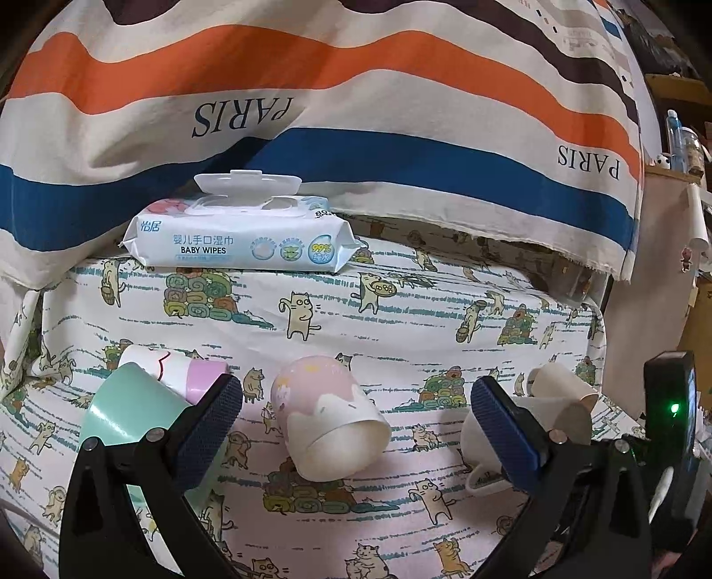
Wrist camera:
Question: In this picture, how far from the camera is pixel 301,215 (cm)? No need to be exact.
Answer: From the viewpoint of this photo, pixel 301,215 is 23 cm away.

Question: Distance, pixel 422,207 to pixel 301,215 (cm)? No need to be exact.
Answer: From pixel 422,207 to pixel 301,215 it is 17 cm.

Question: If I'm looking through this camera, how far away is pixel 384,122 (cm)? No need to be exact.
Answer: From where the picture was taken, pixel 384,122 is about 26 cm away.

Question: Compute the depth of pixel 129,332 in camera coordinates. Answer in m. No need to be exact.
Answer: Along the camera's viewing axis, pixel 129,332 is 0.21 m out.

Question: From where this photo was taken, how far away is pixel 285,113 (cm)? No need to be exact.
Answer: From the viewpoint of this photo, pixel 285,113 is 25 cm away.

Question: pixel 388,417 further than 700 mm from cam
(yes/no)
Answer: No

